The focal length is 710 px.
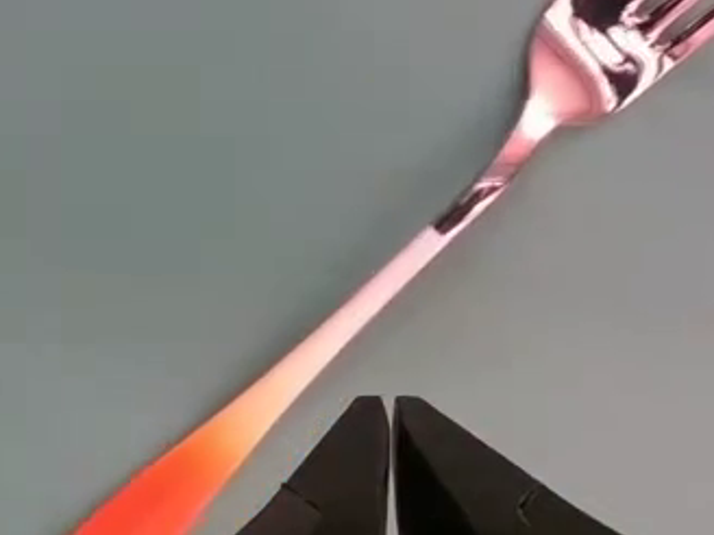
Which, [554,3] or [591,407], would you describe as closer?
[554,3]

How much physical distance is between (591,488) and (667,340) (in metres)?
0.04

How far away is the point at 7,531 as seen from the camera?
14.6cm

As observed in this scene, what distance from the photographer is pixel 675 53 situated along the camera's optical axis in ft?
0.47

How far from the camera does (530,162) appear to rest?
0.14 metres

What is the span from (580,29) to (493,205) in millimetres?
36

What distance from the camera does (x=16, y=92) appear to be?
120 millimetres

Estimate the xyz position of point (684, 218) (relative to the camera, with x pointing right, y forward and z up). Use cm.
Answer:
(7.1, 15.5, 1.0)

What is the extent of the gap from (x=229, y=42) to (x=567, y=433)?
0.12 m

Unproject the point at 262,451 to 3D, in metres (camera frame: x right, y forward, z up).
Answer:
(-0.021, 0.152, -0.040)

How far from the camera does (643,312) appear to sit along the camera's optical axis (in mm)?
161

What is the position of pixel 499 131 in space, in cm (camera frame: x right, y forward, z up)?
(2.8, 14.1, 2.6)

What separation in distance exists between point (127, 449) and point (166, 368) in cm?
2.1

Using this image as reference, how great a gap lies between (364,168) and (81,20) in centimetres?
5.6

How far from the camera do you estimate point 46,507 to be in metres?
0.15

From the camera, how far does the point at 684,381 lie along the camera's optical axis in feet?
0.56

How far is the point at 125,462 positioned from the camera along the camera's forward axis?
5.76 inches

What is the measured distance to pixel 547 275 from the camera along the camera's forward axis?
153 millimetres

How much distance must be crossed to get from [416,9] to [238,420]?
0.09 m

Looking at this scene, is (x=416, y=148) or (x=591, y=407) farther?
(x=591, y=407)
